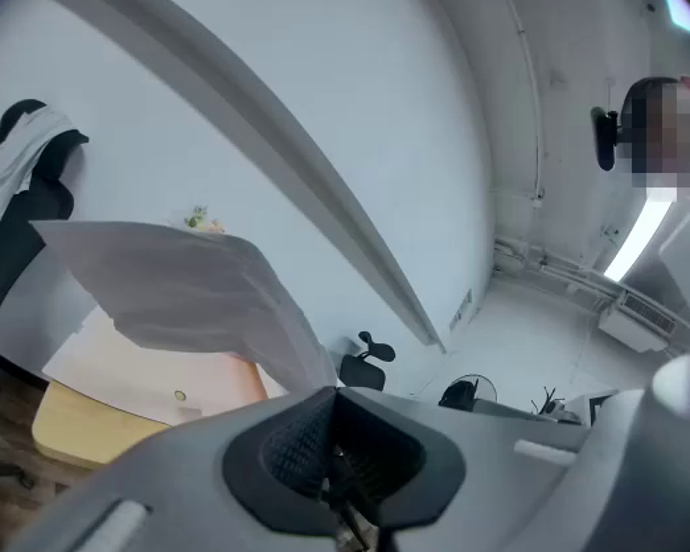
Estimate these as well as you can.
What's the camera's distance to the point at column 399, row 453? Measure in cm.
5.8 centimetres.
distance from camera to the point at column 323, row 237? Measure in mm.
958 millimetres.
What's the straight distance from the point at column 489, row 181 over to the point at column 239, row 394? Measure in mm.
2728 millimetres.
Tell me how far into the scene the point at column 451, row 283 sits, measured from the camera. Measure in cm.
185.6 centimetres.
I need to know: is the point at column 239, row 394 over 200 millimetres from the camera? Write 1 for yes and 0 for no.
1
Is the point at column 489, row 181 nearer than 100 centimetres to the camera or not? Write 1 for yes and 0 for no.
0
